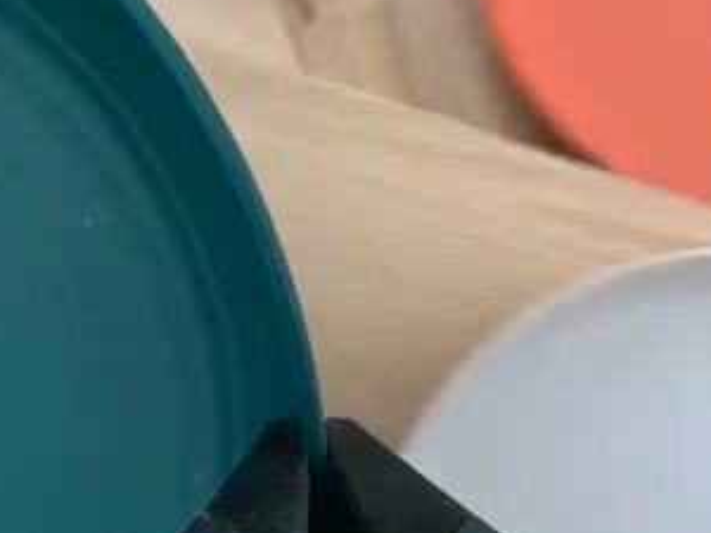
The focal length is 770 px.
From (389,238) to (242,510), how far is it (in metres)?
0.146

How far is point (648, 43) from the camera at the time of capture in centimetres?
27.7

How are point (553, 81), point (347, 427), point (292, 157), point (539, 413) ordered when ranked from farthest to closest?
point (553, 81), point (292, 157), point (539, 413), point (347, 427)

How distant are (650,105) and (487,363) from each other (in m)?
0.135

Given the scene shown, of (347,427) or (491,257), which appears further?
(491,257)

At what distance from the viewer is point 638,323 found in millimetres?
190

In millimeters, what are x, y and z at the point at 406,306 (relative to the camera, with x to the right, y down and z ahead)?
(13, 11, 210)

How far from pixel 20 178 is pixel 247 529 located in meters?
0.072

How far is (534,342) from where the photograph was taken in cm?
18.4

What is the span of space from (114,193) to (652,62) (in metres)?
0.217

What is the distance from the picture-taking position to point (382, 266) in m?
0.212

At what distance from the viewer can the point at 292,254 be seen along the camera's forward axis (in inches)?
8.34

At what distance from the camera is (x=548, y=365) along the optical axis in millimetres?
185

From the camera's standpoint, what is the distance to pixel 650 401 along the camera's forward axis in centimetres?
19.3

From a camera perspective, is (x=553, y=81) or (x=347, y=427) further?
(x=553, y=81)

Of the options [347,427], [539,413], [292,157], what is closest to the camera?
[347,427]

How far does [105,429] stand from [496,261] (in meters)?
0.127

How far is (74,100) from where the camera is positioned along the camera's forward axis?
11.3 cm

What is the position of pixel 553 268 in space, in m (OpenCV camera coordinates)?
(0.053, 0.001, 0.217)

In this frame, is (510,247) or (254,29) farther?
(254,29)

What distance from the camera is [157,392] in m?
0.117

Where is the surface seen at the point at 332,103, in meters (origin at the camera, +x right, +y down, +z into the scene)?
(-0.007, -0.046, 0.223)

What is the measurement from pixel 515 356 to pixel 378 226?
54mm
